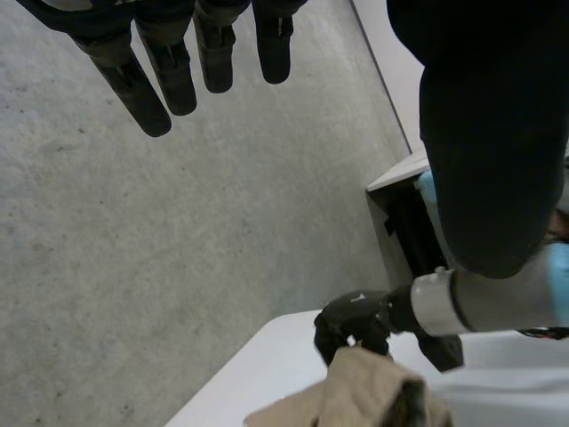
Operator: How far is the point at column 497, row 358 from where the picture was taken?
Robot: Approximately 19.3 in.
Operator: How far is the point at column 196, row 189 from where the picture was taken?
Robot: Approximately 35.7 in.
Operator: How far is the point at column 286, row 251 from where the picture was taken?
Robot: Approximately 44.7 in.
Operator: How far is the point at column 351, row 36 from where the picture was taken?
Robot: Approximately 86.5 in.
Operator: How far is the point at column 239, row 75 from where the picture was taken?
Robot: Approximately 46.4 in.
